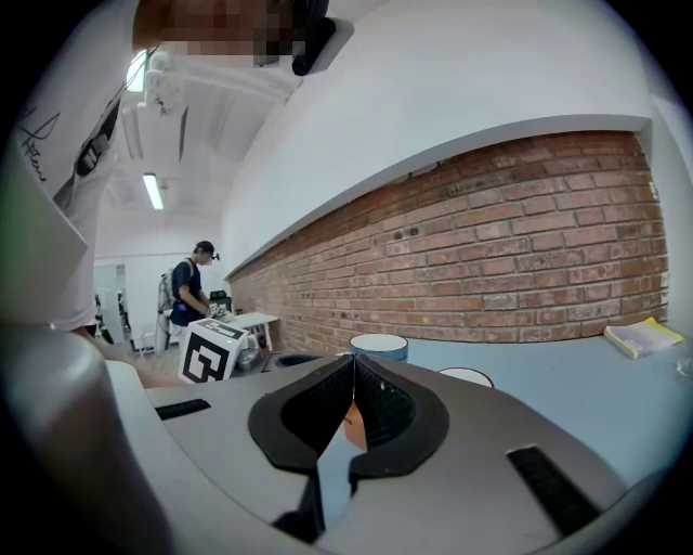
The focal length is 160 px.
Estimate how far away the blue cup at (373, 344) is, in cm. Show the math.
Physical size: about 7.3 cm
Edge pixels: (350, 342), (408, 349)
Size in pixels = sqrt((408 - 350)^2 + (349 - 342)^2) = 58 px
Depth = focal length * physical size / size in pixels = 160 * 7.3 / 58 = 20.1 cm
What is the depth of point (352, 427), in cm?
21.1
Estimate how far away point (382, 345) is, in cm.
19.5
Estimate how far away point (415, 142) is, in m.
0.432
